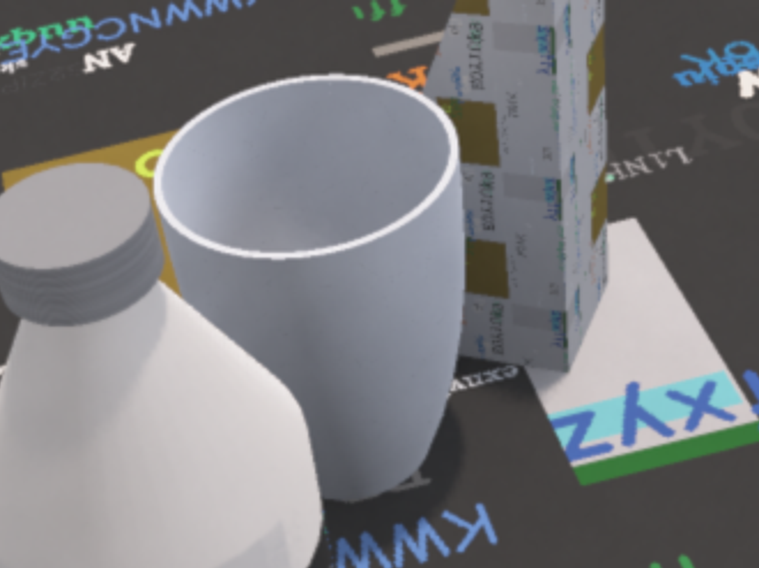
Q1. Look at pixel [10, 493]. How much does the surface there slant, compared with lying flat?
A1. 62 degrees

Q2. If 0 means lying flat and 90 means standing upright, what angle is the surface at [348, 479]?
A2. 71 degrees

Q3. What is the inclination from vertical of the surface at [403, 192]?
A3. 4 degrees

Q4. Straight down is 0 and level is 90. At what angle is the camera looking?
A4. 51 degrees

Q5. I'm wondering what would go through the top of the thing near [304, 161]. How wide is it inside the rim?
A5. 0.08 m

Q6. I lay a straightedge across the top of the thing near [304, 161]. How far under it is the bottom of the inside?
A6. 0.10 m

